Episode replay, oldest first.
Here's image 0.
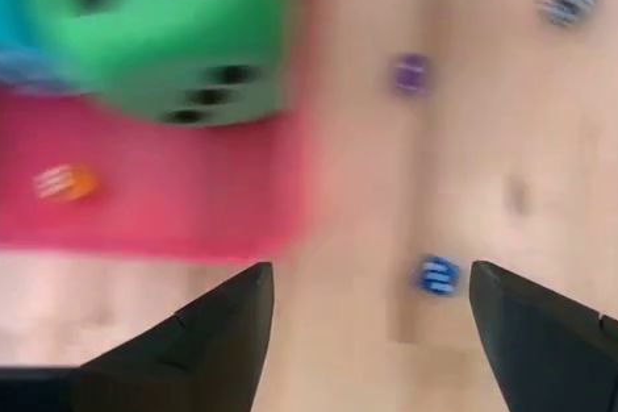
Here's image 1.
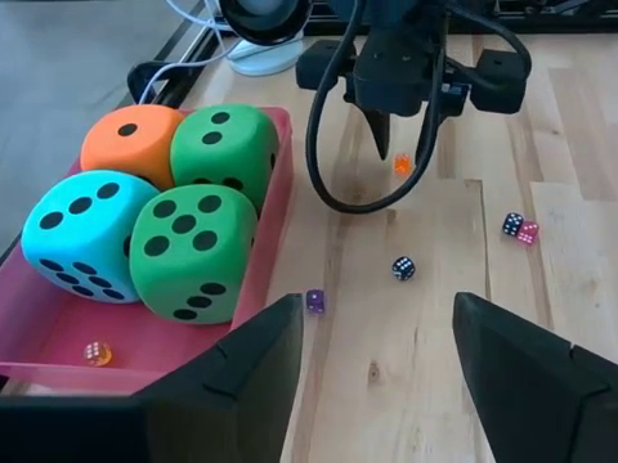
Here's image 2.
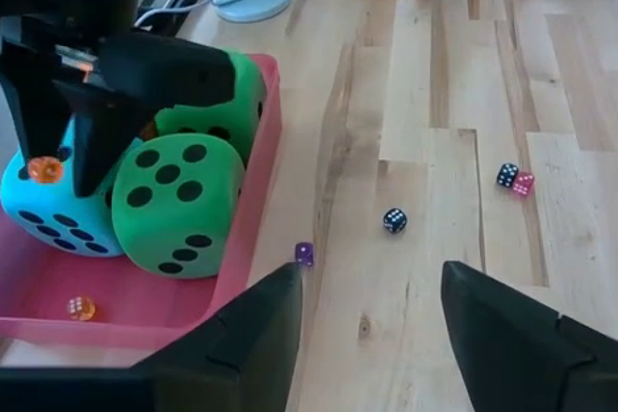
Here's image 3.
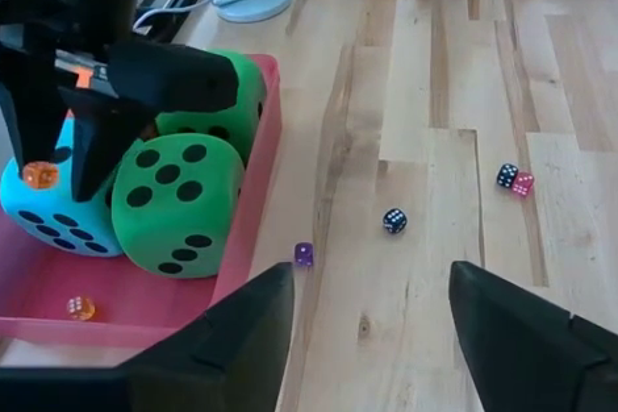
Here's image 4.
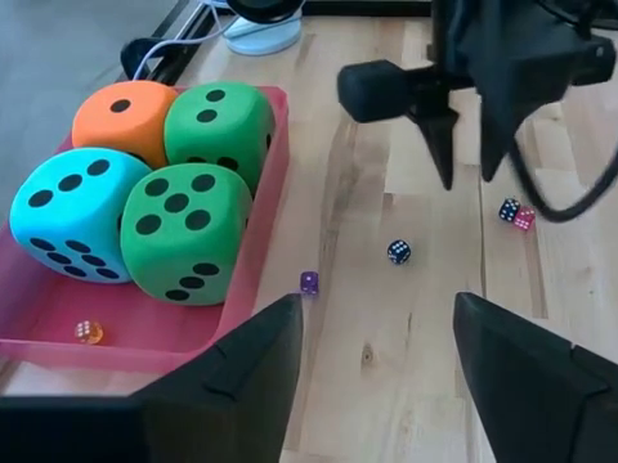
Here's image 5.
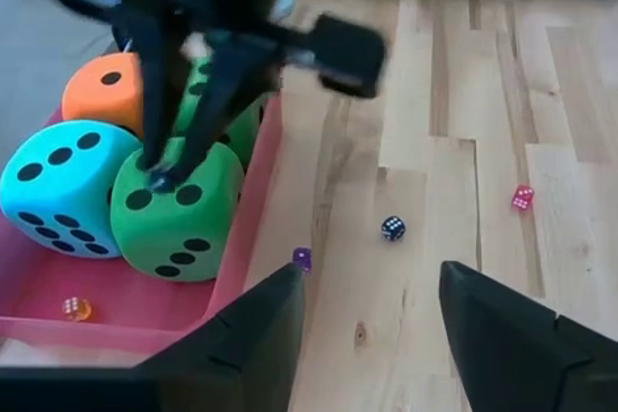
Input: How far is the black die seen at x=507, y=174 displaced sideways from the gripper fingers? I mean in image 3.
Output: Something like 5.1 in to the right.
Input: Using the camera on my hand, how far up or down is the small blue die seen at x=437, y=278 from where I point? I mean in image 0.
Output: Around 1.3 in down, I think.
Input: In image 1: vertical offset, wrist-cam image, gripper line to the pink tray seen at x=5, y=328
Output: You need 4.5 in down.
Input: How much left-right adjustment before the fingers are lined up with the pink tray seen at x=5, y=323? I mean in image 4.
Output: 10.4 in to the left to line up with the pink tray seen at x=5, y=323.
